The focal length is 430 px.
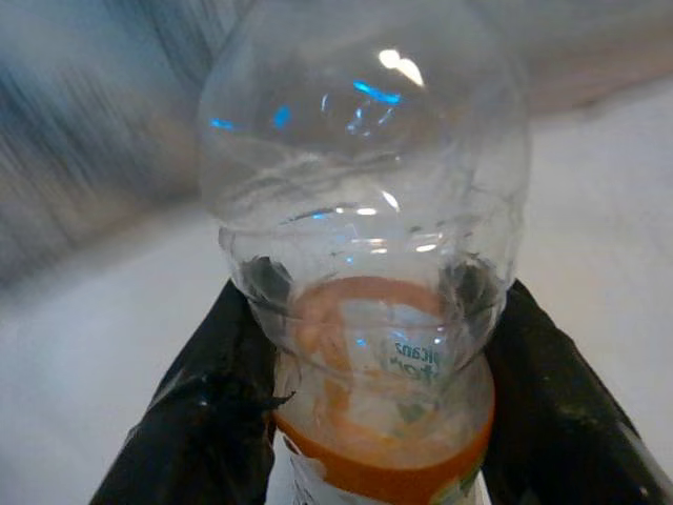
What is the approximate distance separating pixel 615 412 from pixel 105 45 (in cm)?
31.1

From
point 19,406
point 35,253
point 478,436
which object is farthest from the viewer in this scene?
point 35,253

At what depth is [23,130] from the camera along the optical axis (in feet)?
0.875

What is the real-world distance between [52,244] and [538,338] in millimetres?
304

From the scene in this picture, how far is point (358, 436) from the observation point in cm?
6.6

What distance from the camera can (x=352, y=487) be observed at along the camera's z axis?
0.064 meters

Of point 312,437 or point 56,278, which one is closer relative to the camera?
point 312,437

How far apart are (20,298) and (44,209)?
6.8cm

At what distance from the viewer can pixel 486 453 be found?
69 millimetres

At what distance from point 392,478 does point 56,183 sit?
0.314m

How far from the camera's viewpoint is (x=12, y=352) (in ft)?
0.746

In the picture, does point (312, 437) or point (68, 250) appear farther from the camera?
point (68, 250)

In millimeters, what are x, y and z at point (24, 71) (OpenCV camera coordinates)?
(-184, -103, 250)

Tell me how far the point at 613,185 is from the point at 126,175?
375mm

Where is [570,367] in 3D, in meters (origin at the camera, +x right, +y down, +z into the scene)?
(0.034, 0.018, 0.062)

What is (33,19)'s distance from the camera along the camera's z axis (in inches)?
9.46

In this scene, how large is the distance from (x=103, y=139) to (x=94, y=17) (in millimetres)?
76

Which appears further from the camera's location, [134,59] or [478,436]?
[134,59]

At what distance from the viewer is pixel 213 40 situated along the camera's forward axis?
286 millimetres

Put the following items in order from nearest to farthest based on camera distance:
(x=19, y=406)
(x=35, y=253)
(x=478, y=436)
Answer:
(x=478, y=436)
(x=19, y=406)
(x=35, y=253)

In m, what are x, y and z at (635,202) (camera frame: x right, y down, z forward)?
(0.227, -0.033, 0.325)

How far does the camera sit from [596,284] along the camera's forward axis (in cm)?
26.5

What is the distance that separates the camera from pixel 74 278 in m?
0.260
